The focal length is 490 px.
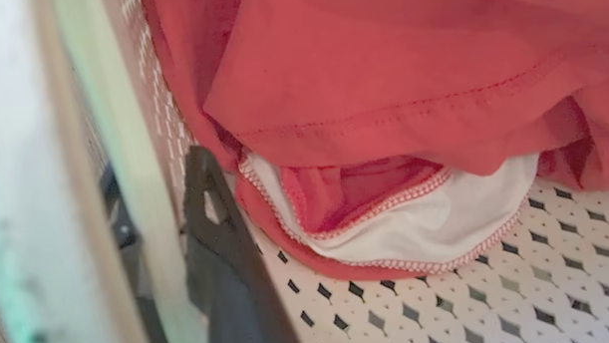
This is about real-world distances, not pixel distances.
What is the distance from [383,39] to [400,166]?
5.2 centimetres

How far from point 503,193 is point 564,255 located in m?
0.028

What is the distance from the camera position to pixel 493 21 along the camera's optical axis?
140mm

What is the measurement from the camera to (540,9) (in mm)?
139

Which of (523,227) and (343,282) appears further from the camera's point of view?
(523,227)

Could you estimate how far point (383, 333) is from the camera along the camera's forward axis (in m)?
0.173

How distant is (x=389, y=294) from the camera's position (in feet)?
0.603

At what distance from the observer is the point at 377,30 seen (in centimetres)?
13.6

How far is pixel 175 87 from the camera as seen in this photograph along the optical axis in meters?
0.145

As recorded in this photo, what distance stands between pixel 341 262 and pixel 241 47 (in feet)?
0.276

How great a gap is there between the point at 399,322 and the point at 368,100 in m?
0.074

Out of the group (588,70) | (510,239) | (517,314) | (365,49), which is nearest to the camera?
(365,49)

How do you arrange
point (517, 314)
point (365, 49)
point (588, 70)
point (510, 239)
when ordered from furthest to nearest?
1. point (510, 239)
2. point (517, 314)
3. point (588, 70)
4. point (365, 49)

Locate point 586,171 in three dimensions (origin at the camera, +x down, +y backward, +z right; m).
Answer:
(-0.001, -0.200, 0.097)

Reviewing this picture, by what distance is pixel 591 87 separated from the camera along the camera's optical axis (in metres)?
0.172

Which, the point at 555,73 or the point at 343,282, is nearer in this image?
the point at 555,73

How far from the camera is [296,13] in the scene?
0.128 metres

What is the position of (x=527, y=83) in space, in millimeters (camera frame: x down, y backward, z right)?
(-26, -156, 62)

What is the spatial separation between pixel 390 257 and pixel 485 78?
6.6cm

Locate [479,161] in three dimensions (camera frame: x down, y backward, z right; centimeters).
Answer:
(-0.4, -17.2, 5.3)

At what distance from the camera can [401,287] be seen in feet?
0.613

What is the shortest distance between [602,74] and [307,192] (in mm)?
92
